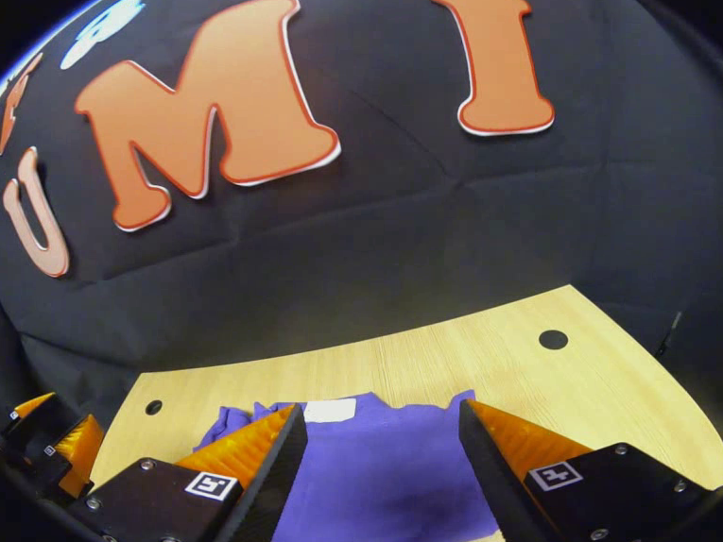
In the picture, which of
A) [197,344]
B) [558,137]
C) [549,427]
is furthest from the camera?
[197,344]

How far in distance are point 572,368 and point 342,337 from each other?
0.427 meters

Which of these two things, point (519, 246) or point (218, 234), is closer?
point (218, 234)

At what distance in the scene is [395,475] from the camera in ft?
0.981

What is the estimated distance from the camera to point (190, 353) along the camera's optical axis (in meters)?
0.567

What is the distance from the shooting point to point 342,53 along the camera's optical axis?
25.7 cm

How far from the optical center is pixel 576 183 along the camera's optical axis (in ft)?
1.287

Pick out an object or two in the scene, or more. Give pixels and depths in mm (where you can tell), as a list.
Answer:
- folded purple garment (378, 481): 294 mm
- wooden table (614, 405)

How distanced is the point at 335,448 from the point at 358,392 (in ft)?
0.416

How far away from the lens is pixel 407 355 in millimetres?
531

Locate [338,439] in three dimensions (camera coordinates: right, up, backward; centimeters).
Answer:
(-3.5, -27.4, -37.6)

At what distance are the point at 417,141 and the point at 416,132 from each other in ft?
0.042

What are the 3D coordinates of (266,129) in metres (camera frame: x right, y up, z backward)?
(-0.111, 0.188, -0.308)

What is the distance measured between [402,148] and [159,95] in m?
0.323

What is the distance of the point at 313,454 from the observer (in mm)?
356

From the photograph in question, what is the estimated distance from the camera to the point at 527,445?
8.3cm

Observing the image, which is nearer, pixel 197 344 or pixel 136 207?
pixel 136 207

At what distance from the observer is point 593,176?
1.250 ft
